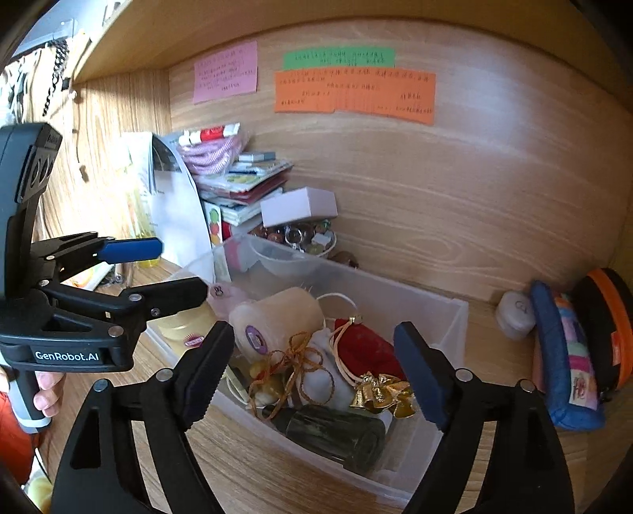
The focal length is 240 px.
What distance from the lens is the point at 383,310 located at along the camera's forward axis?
0.225m

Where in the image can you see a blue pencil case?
(566, 356)

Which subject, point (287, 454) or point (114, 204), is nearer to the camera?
point (287, 454)

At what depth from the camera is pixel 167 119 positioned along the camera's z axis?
1.188ft

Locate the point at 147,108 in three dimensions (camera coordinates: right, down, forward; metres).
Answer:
(-0.313, -0.294, 0.312)

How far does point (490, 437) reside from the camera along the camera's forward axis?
5.34 inches

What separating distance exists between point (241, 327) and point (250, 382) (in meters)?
0.049

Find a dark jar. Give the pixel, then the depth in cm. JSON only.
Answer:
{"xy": [336, 431], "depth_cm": 11.8}

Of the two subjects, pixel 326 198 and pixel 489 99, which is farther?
pixel 326 198

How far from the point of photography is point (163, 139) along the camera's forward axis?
19.5 cm

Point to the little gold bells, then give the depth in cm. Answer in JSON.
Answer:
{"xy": [382, 394], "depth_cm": 13.2}

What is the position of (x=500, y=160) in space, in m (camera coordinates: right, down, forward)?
(0.210, -0.117, 0.197)

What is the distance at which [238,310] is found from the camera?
19.7cm

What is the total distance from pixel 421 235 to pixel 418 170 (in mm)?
83

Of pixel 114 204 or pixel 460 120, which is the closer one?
pixel 460 120

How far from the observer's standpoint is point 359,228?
32.8cm

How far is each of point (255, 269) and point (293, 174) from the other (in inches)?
5.62

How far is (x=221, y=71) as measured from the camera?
0.917 ft

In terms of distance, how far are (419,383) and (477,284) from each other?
0.276 meters

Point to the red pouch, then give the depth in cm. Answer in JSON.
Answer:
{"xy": [368, 348], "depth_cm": 16.4}

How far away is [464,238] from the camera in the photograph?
264 mm
